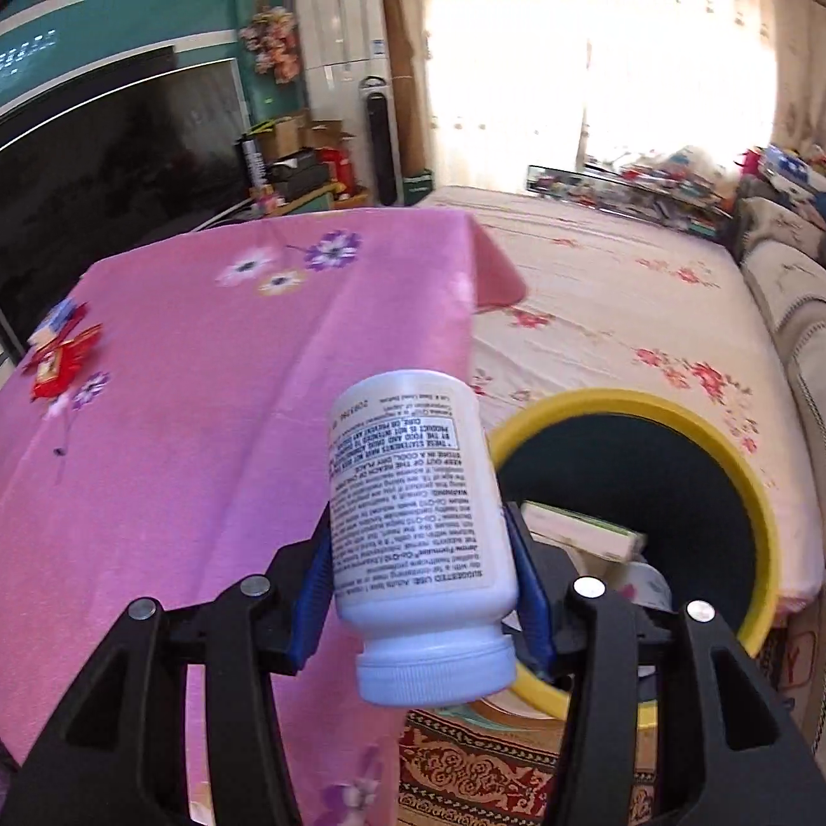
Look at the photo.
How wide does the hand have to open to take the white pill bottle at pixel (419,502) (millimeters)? Around 45 millimeters, I'd say.
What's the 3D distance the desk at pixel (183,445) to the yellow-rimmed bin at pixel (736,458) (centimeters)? They're about 37.9 centimeters apart.
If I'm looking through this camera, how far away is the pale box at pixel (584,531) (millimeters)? Roughly 216 millimeters.
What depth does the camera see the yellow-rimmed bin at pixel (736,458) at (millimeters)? Approximately 216 millimeters.
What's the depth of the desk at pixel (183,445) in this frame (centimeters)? Approximately 21.0 centimeters.
